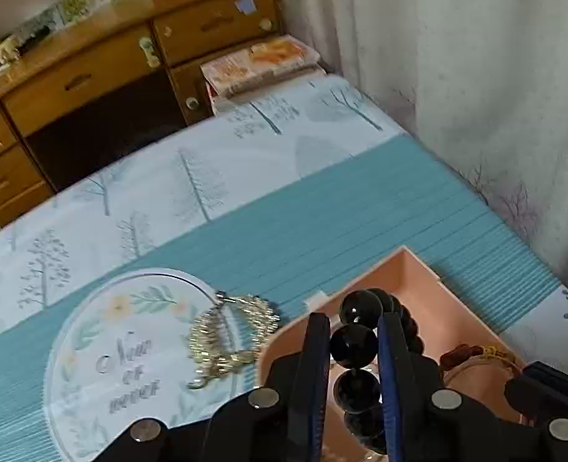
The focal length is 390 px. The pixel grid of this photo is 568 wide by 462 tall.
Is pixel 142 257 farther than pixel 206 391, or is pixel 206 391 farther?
pixel 142 257

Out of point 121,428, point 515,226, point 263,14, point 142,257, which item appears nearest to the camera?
point 121,428

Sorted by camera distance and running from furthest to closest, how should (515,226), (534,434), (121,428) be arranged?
(515,226) > (121,428) > (534,434)

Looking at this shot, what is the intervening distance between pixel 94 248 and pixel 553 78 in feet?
1.695

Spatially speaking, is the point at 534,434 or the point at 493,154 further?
the point at 493,154

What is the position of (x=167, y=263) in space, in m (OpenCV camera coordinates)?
(-0.110, 0.030, 0.348)

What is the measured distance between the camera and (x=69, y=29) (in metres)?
1.049

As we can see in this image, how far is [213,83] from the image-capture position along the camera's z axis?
79.1 centimetres

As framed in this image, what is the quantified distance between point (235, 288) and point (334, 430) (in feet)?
0.462

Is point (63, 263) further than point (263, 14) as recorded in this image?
No

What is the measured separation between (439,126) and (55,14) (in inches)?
57.48

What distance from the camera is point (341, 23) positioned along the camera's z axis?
69.1 centimetres

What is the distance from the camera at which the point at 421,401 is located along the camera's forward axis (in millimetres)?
78

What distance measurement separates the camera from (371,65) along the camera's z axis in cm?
60.6

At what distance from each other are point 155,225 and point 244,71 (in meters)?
0.538

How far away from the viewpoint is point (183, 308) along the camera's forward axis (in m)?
0.312

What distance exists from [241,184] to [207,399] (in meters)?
0.219

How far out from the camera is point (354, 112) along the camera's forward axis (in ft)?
1.437

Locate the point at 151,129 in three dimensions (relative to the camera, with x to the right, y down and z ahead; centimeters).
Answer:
(-40.8, -30.2, 109.2)

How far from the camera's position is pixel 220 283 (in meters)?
0.321

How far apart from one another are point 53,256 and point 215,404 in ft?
0.923

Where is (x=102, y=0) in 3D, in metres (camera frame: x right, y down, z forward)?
(-0.729, -0.855, 1.151)

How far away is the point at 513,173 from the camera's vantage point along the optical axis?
0.434 meters
